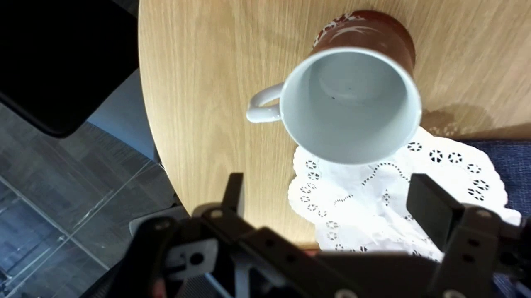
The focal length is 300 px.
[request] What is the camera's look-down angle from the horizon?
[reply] about 48°
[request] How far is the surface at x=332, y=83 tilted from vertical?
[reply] about 82°
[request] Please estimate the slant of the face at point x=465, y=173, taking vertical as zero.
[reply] about 67°
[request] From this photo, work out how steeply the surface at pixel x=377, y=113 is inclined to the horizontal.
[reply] about 88°
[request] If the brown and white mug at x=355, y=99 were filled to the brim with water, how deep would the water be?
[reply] about 8.7 cm
